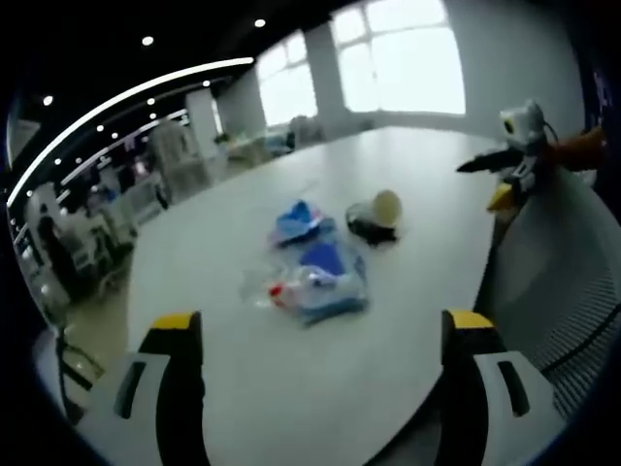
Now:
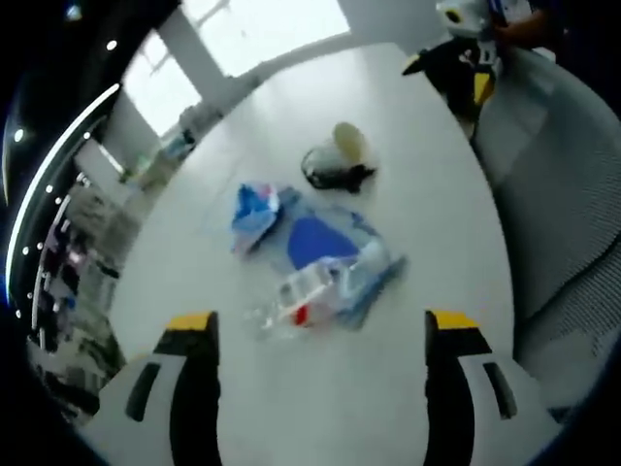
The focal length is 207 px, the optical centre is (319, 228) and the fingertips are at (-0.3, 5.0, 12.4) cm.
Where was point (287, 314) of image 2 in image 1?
[268, 285]
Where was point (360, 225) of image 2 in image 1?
[357, 267]
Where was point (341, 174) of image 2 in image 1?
[371, 228]
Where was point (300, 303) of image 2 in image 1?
[279, 283]
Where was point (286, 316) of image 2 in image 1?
[267, 286]
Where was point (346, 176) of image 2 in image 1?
[373, 231]
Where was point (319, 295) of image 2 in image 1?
[294, 287]
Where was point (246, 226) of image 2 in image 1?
[286, 227]
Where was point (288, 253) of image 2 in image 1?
[301, 260]
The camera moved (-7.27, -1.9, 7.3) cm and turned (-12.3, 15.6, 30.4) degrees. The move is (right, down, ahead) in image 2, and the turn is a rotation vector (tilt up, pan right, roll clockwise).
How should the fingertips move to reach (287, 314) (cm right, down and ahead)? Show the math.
In image 1: (268, 285)
Lens distortion: small
Without the rotation = (268, 285) rotated by (12.3, -15.6, -30.4) degrees = (237, 277)
Shift in x = 237 - 287 = -50 px
Pixels from centre = 237 - 319 = -82 px
Depth = (focal length × move right - pixels from centre × move ahead) / shift = (207 × (-7.27) - (-82) × 7.3) / (-50) = (-1504.89 - (-598.6)) / (-50) = -906.29 / (-50) = 18.1 cm
Right of the camera ≈ -2.9 cm
Down from the camera ≈ 8.0 cm
Offset = (right, down, depth) - fingertips = (-2.9, 8.0, 18.1) - (-0.3, 5.0, 12.4) = (-2.6, 3.0, 5.7) cm
Between the fingers? no
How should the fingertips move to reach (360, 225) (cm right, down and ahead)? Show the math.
In image 1: (357, 267)
Lens distortion: small
Without the rotation = (357, 267) rotated by (12.3, -15.6, -30.4) degrees = (305, 214)
Shift in x = 305 - 360 = -55 px
Pixels from centre = 305 - 319 = -14 px
Depth = (focal length × move right - pixels from centre × move ahead) / shift = (207 × (-7.27) - (-14) × 7.3) / (-55) = (-1504.89 - (-102.2)) / (-55) = -1402.69 / (-55) = 25.5 cm
Right of the camera ≈ 5.2 cm
Down from the camera ≈ -0.4 cm
Offset = (right, down, depth) - fingertips = (5.2, -0.4, 25.5) - (-0.3, 5.0, 12.4) = (5.5, -5.4, 13.1) cm
Between the fingers? no
